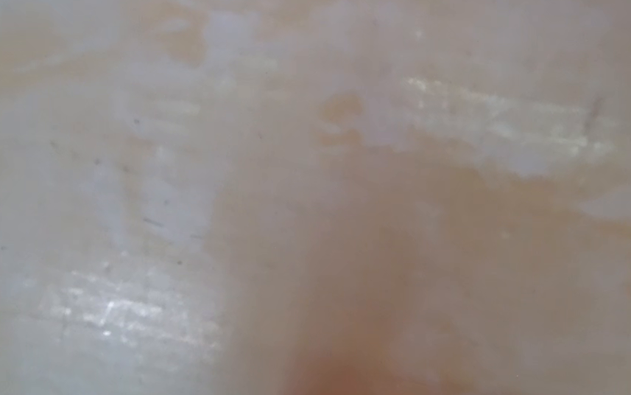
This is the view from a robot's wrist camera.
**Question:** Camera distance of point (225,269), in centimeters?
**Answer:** 9.0cm

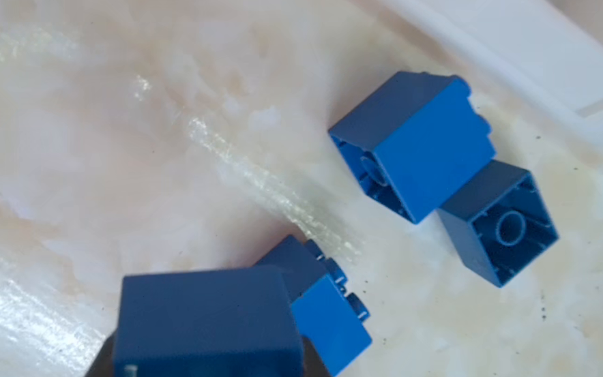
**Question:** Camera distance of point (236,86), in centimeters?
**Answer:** 16.3cm

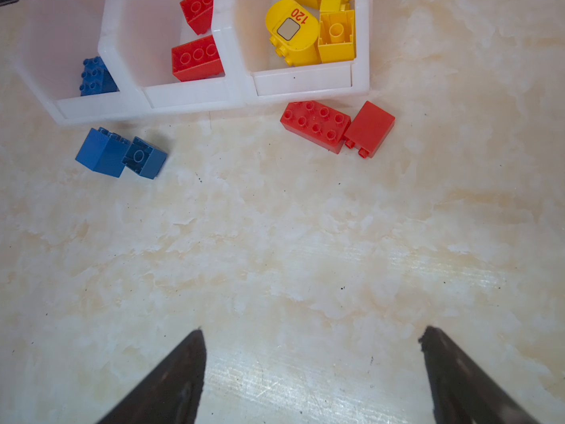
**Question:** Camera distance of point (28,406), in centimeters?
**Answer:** 33.8cm

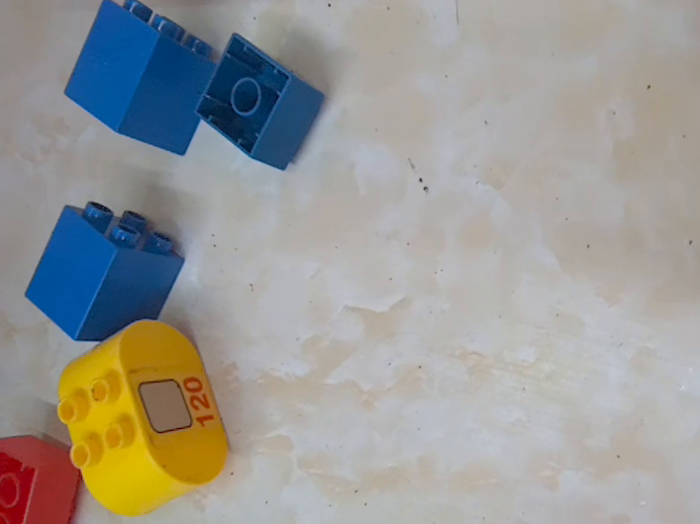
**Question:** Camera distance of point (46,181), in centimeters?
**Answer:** 35.4cm

